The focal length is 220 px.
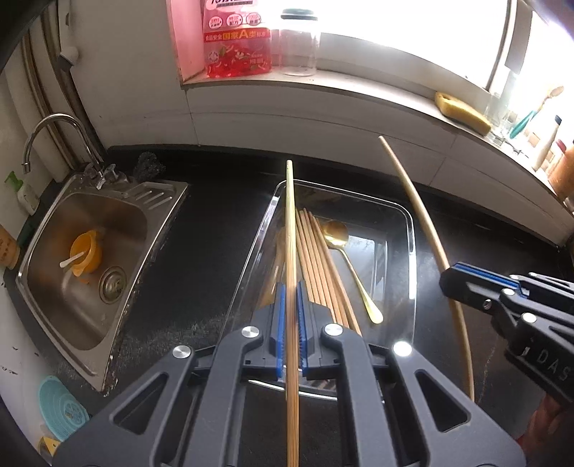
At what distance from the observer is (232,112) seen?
31.7 cm

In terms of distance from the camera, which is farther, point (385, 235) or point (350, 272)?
point (385, 235)

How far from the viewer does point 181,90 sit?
286 mm

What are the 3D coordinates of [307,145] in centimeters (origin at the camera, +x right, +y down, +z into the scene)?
(3.4, -14.8, 34.7)

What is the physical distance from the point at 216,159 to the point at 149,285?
0.259 meters

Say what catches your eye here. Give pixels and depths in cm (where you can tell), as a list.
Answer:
- pink detergent bottle (235, 40)
- black counter (215, 230): 32.9 cm
- stainless steel sink (90, 266)
- gold metal spoon (344, 252): 31.2 cm
- clear plastic rectangular tray (413, 252)
- long bamboo chopstick (291, 230): 14.5 cm

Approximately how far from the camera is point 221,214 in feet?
1.137

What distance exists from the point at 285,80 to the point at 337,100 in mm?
80

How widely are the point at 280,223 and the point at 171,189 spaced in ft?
0.739

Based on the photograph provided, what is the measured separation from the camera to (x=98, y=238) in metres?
0.468

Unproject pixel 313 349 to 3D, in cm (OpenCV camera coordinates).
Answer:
(1.0, 4.3, 7.4)

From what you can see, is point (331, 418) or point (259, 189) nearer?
point (331, 418)

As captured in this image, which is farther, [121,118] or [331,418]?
[121,118]

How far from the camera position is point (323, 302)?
262mm

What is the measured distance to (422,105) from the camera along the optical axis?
0.252 m

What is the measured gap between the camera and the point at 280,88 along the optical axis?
26.9cm

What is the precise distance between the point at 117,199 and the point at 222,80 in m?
0.322

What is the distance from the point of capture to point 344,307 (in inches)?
10.43
